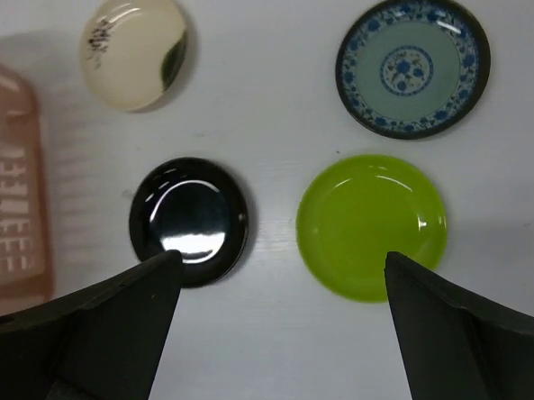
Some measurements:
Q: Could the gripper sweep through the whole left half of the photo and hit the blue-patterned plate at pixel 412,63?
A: no
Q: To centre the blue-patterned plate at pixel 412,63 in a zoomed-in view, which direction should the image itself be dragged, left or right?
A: left
